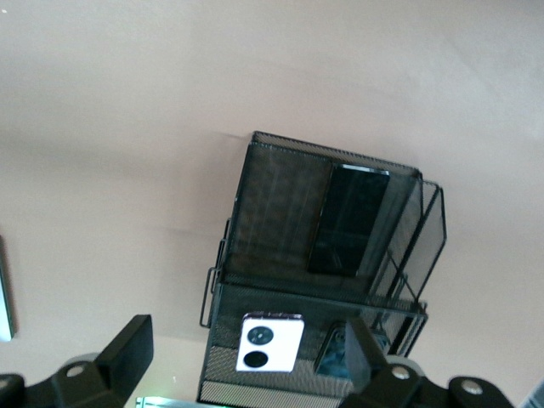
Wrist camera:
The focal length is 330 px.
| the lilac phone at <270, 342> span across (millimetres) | 72 |
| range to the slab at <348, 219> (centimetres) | 46.6 |
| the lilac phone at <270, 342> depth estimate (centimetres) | 39.5 |
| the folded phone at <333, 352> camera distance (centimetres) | 42.3 |
